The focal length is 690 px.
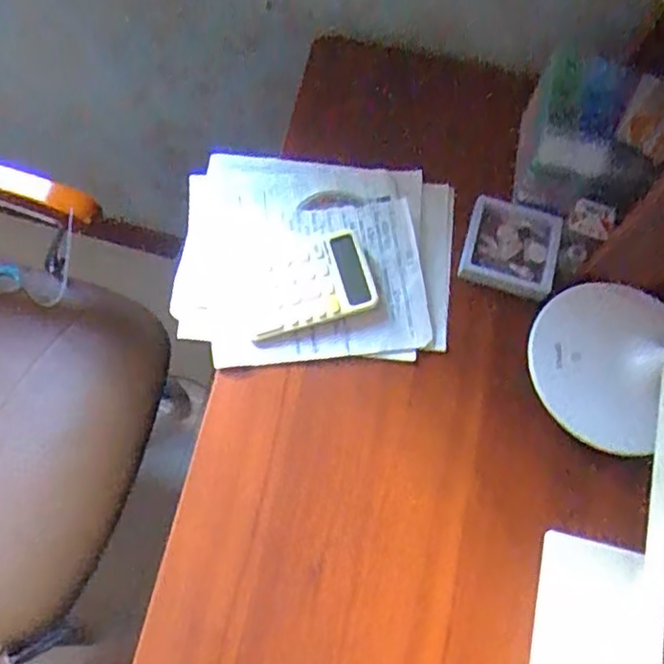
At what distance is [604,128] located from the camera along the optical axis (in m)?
0.659

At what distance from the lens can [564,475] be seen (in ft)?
2.018

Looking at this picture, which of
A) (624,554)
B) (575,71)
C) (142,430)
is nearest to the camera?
(624,554)

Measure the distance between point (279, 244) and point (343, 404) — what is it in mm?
167

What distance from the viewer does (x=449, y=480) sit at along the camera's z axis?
606 millimetres

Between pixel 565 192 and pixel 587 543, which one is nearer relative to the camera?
pixel 587 543

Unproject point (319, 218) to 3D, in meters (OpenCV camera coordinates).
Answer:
(-0.013, -0.114, 0.692)

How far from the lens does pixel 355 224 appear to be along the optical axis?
0.690 metres

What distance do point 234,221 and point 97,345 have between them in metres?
0.349

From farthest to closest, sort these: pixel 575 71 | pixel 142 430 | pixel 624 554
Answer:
pixel 142 430, pixel 575 71, pixel 624 554

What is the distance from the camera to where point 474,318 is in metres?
0.669

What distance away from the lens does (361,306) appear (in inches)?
25.72

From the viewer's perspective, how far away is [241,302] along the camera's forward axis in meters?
0.650

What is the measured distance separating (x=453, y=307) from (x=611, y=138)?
222 mm

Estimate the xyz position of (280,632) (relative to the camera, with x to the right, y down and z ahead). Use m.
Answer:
(-0.042, 0.245, 0.558)

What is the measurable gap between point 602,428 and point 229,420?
13.30 inches

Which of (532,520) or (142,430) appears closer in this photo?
(532,520)

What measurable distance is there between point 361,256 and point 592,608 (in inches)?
14.52

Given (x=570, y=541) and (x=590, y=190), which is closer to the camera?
(x=570, y=541)

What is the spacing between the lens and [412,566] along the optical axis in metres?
0.581

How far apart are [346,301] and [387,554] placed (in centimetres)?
23.0

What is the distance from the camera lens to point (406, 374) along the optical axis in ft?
2.125

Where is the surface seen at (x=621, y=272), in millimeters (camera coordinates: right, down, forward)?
(289, -60, 686)
